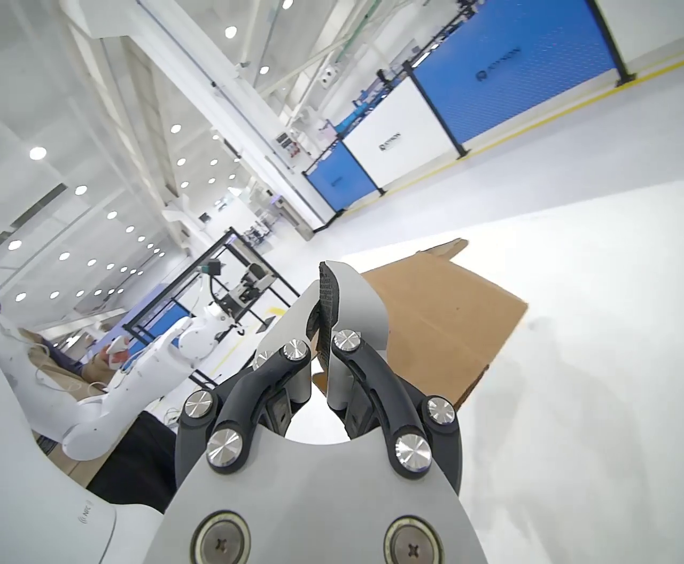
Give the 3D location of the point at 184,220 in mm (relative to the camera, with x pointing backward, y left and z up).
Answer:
(-5206, 2898, 1105)

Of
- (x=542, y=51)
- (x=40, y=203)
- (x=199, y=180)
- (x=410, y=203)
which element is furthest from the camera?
(x=199, y=180)

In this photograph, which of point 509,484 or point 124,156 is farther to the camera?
point 124,156

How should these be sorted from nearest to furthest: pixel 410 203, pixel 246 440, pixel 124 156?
pixel 246 440 < pixel 410 203 < pixel 124 156

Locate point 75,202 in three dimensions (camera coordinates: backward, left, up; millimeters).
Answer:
(-3863, 3861, 1126)

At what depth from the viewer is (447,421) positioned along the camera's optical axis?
0.069m

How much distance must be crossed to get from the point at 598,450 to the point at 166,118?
5.205 metres

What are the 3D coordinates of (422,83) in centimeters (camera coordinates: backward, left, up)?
(-239.9, -89.8, 183.8)

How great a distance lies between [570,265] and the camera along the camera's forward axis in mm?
302

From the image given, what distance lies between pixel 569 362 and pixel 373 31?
5808mm

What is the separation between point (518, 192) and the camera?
158.2 centimetres

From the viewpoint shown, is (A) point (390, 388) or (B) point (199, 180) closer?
(A) point (390, 388)

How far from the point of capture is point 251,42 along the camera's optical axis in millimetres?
3924

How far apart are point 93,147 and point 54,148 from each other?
21.77 inches

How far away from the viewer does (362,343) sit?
0.086 metres

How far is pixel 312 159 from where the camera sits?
12.905ft

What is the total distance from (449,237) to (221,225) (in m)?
5.373

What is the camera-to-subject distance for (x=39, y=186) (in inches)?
125.12

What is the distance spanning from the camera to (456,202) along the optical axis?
6.780 ft

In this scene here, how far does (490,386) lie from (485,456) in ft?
0.231

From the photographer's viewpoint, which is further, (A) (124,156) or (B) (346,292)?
(A) (124,156)

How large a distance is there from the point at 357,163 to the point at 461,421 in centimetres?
354.7

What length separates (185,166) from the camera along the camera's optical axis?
16.413 ft
